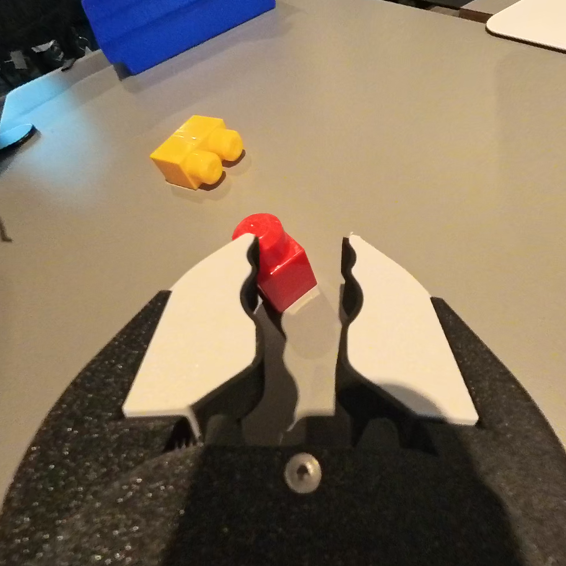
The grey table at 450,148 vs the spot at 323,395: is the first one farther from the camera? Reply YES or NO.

YES

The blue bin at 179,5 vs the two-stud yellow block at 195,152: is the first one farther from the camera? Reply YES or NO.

YES

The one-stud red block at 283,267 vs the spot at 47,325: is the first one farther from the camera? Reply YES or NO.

NO

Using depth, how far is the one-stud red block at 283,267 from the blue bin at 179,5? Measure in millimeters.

Looks like 504 mm.

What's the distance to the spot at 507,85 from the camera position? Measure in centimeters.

Close to 23.9 cm.

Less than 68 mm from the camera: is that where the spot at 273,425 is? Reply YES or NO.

NO

